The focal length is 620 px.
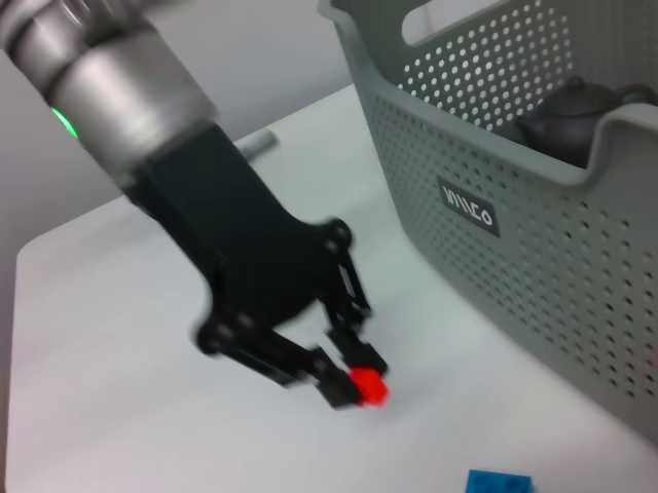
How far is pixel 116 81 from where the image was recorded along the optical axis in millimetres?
270

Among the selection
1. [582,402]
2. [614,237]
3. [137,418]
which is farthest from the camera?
[137,418]

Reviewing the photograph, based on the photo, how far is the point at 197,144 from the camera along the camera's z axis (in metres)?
0.282

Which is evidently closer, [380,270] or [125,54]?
[125,54]

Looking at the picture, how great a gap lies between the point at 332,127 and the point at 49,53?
466mm

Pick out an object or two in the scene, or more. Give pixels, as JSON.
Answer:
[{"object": "block", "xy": [499, 481]}]

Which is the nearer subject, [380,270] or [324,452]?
[324,452]

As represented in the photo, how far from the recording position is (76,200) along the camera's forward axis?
813 mm

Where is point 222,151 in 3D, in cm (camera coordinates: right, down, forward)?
(-5.2, -4.6, 28.8)

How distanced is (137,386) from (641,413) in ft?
1.132

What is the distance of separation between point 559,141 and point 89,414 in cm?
41.3

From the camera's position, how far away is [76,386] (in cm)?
50.0

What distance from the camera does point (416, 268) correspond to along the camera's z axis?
1.552ft

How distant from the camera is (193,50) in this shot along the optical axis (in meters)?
0.763

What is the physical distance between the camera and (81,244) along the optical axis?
0.690 meters

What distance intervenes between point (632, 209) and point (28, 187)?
74.9 cm

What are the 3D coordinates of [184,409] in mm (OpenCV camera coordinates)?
(-106, 112, 439)

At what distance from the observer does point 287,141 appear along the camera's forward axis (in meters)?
0.727
